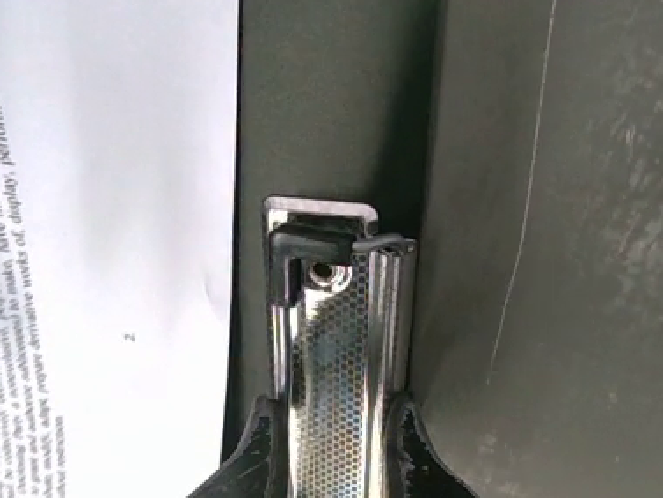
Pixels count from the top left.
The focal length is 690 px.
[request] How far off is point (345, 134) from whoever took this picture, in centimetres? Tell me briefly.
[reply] Around 12.6 centimetres.
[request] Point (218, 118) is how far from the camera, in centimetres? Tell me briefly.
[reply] 12.9 centimetres, roughly.
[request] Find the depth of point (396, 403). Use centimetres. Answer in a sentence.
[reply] The depth is 13.6 centimetres.
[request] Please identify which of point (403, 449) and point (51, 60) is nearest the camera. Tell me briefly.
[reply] Point (403, 449), it seems.
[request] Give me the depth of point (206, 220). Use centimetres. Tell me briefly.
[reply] 13.8 centimetres, roughly.
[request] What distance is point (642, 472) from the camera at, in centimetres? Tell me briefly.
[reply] 14.1 centimetres, roughly.
